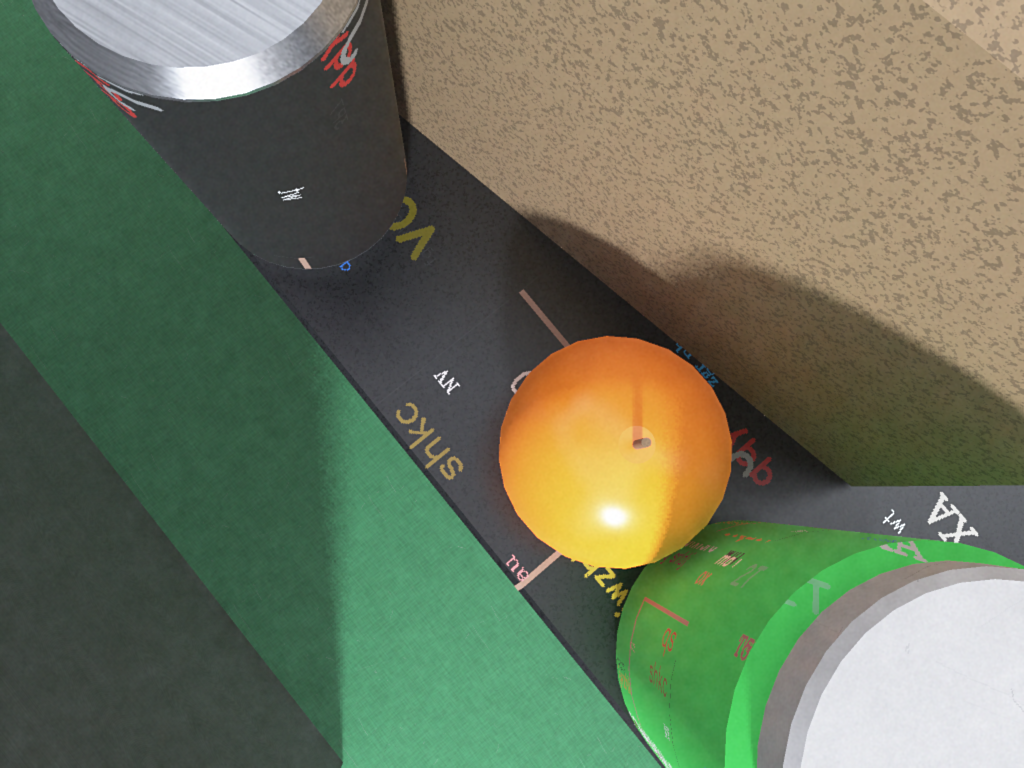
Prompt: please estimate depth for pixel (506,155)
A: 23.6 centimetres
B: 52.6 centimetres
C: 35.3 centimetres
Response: A

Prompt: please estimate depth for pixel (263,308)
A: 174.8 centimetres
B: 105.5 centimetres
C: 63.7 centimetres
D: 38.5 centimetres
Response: B

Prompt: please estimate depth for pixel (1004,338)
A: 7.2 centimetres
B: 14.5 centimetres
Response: B

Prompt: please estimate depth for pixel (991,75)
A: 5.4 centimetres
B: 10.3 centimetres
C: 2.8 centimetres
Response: B

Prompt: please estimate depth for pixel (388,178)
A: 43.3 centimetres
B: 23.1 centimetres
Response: B

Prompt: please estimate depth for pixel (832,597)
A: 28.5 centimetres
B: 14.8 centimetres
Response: B

